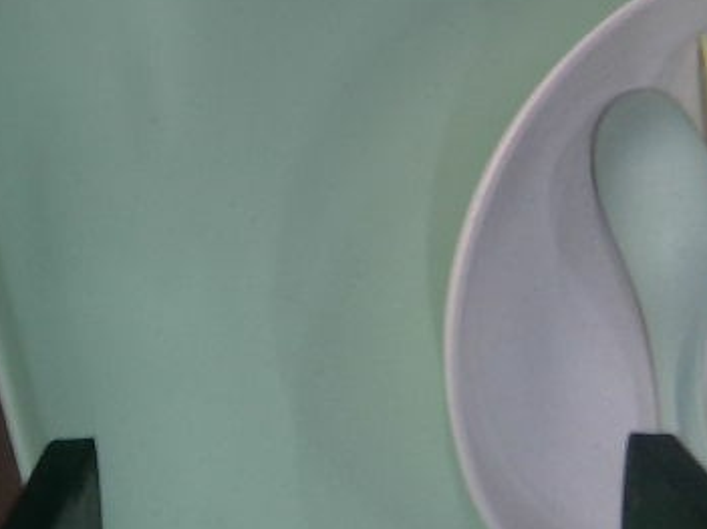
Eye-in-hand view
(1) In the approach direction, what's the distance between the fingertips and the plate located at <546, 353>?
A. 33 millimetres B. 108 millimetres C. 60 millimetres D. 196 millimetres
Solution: B
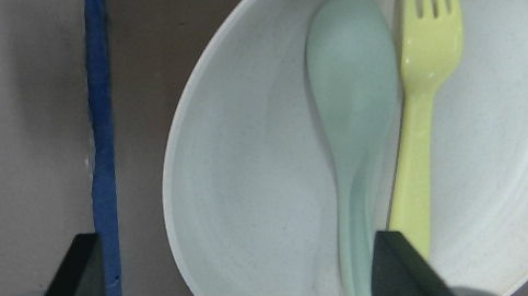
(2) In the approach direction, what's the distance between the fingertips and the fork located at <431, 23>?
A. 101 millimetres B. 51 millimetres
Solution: B
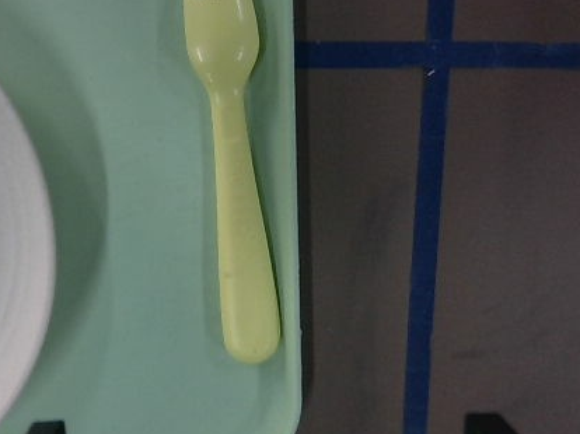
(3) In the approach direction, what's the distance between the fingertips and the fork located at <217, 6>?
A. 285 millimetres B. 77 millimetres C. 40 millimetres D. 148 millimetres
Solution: B
